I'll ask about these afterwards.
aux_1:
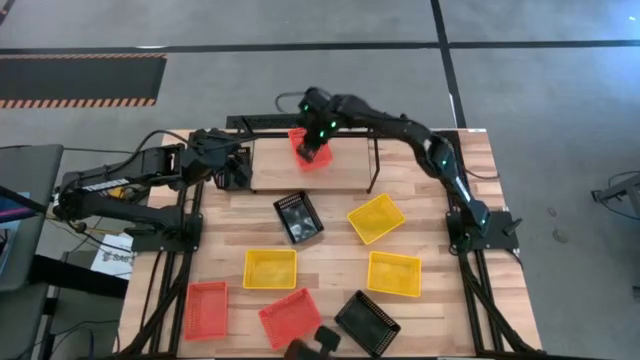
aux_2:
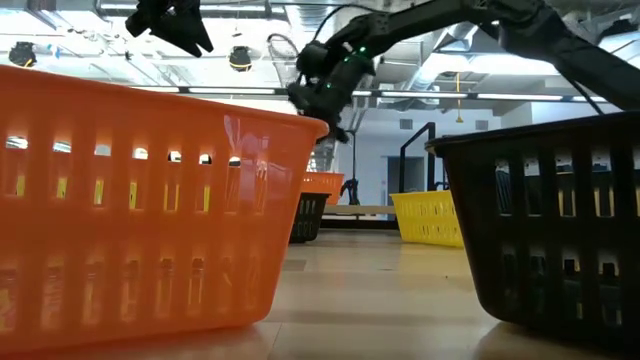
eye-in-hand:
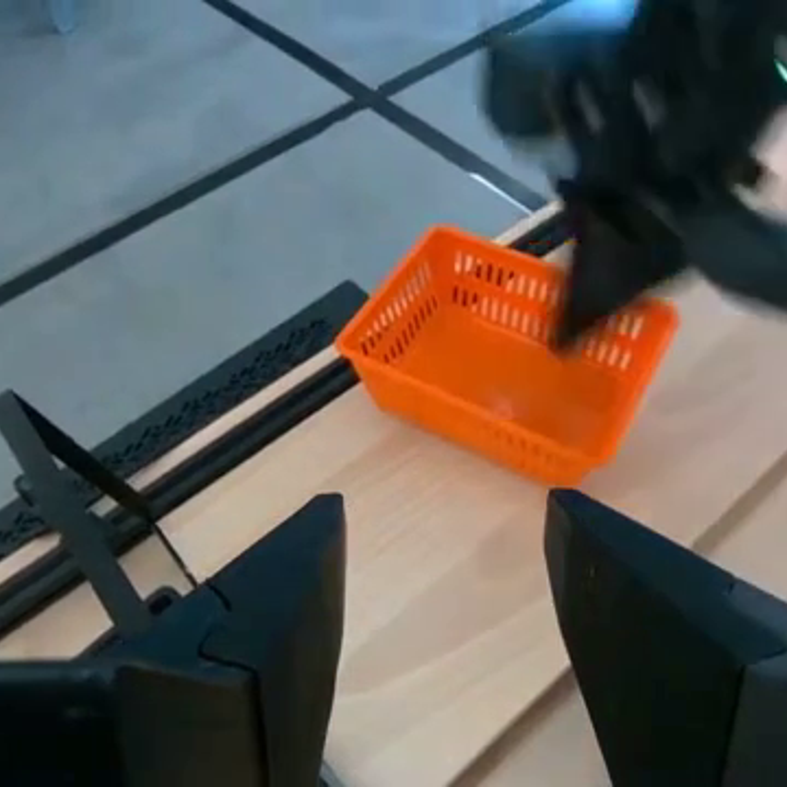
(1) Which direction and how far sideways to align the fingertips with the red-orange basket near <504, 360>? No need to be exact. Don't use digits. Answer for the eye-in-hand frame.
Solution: Sixty-seven millimetres right.
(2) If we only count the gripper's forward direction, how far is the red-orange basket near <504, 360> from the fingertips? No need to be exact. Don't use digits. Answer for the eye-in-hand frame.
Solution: Three hundred twenty-six millimetres.
